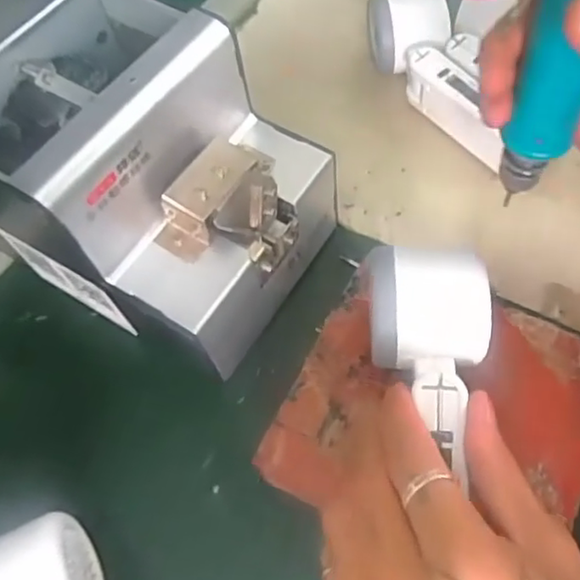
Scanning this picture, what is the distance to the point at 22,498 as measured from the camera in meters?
0.35

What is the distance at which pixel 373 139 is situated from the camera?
1.419 feet

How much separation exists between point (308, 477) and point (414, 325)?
8.8 cm

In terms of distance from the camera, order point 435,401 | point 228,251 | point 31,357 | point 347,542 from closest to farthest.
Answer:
point 347,542, point 435,401, point 228,251, point 31,357

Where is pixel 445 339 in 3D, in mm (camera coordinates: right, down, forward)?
(71, 22, 283)

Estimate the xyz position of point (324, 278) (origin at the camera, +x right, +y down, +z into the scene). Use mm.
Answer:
(23, -8, 390)

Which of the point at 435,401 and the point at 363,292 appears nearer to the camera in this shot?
the point at 435,401

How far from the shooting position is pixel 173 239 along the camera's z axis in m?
0.32

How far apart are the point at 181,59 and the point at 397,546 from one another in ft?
0.74

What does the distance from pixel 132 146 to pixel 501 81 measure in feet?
0.54

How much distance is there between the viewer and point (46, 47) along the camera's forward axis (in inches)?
12.59

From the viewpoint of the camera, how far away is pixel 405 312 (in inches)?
11.12

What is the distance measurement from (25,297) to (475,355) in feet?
0.93

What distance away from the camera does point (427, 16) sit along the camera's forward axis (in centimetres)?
42.0

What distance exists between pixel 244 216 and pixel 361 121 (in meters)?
0.17

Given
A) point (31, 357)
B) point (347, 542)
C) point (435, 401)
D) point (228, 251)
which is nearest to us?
point (347, 542)

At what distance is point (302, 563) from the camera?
1.069 ft

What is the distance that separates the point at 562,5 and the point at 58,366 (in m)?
0.32

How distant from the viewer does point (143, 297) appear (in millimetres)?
312

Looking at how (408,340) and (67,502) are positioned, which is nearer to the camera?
(408,340)

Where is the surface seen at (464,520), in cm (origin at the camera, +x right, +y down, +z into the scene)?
(5.9, 7.6, 21.2)

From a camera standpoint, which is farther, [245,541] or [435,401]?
[245,541]

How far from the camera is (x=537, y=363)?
316 mm
